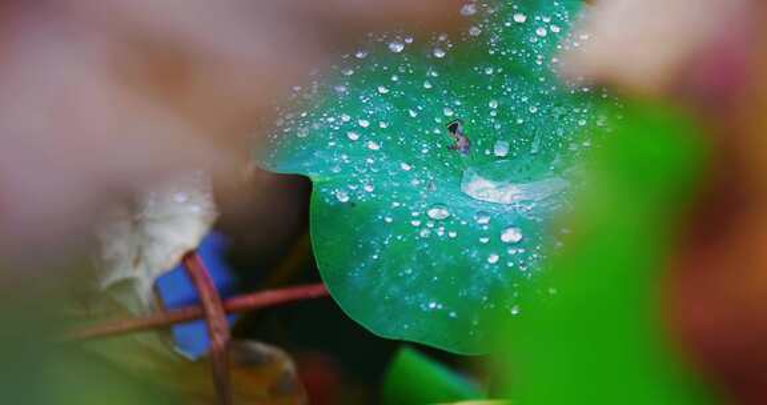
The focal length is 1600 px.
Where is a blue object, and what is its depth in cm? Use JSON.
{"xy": [188, 295], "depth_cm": 60.8}
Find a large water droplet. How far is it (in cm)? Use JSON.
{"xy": [509, 188], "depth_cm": 43.4}
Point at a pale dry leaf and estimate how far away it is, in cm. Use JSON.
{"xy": [153, 237], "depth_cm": 47.8}
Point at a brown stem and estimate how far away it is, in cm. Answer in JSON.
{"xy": [197, 312], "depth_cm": 48.0}
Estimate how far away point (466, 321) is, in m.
0.397
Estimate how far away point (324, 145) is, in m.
0.440
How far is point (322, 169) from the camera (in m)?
0.430
